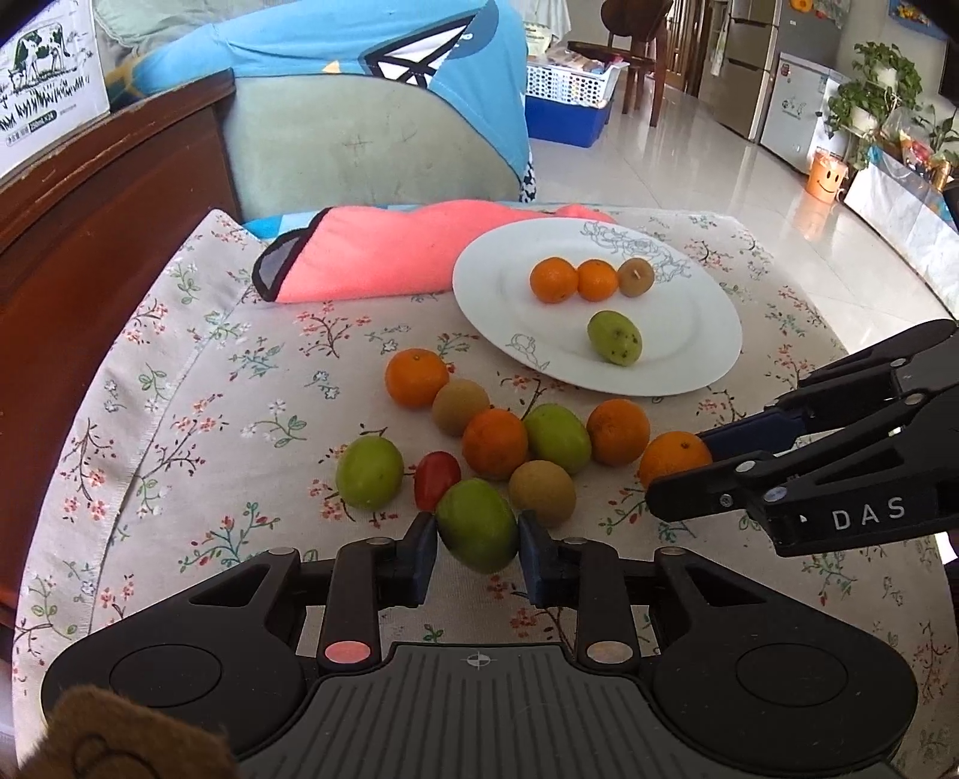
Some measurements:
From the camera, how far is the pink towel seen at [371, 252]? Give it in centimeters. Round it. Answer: 30 cm
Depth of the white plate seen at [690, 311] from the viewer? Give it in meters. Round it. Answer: 0.30 m
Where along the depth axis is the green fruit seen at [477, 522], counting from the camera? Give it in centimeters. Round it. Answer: 14 cm
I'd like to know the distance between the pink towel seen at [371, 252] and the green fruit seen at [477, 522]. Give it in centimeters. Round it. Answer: 23 cm
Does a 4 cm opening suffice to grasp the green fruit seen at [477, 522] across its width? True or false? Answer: True
